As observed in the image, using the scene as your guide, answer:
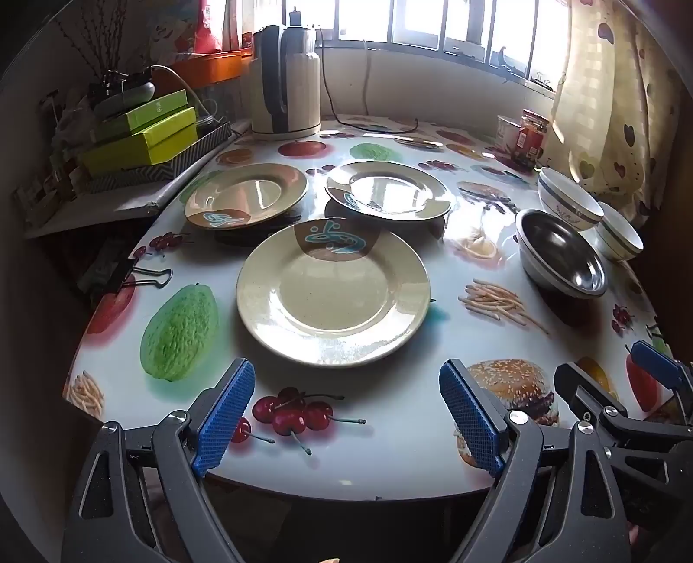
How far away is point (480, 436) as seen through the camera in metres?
0.07

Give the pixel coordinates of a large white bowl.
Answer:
(570,198)

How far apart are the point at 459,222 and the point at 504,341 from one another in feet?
0.49

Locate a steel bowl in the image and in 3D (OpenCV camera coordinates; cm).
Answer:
(561, 253), at (25.7, -4.3, 23.6)

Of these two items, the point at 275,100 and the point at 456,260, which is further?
the point at 275,100

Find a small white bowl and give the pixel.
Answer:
[620, 237]

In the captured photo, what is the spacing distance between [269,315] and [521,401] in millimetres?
192

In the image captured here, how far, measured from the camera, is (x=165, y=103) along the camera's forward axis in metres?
0.32

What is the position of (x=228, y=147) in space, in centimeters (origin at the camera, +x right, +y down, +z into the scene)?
(-22.6, -28.0, 43.0)

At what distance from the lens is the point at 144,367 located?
15.5 centimetres

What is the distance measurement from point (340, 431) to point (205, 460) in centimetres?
9.5

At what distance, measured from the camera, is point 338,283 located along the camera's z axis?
20.8cm

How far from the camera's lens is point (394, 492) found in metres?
0.12

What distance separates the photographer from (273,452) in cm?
13.0

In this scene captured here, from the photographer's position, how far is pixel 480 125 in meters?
0.59

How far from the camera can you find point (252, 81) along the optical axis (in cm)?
35.6

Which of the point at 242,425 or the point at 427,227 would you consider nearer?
the point at 242,425

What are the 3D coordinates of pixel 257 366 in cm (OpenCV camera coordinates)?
(-5.8, 5.0, 16.5)

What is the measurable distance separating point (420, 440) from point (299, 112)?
0.52 m

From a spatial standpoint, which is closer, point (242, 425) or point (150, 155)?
point (242, 425)

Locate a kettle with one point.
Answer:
[286,80]
